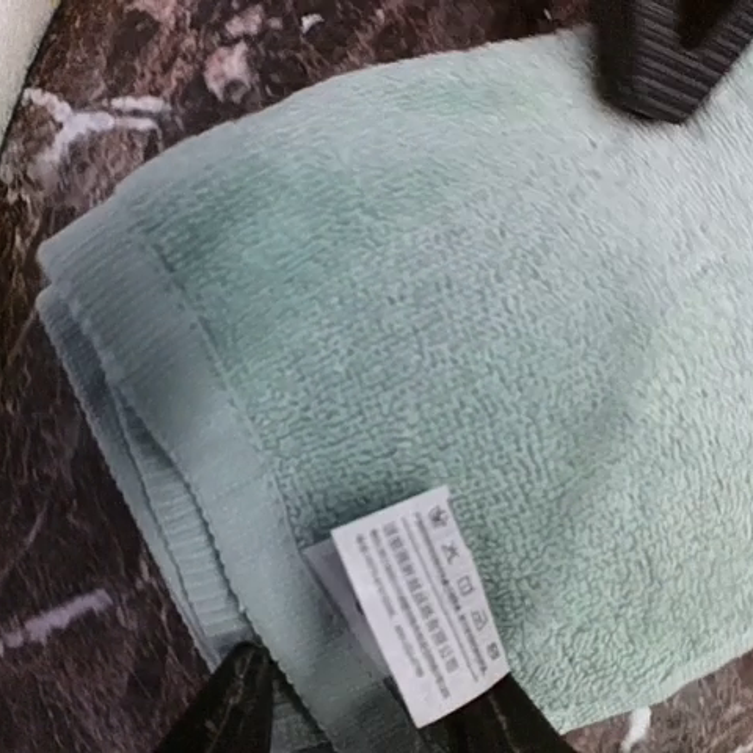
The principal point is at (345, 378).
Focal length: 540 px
where is the white tag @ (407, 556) relative to the camera? answer as x, y, z in inches, using x right, y down, z forward.
Answer:
[0.3, 1.0, 2.9]
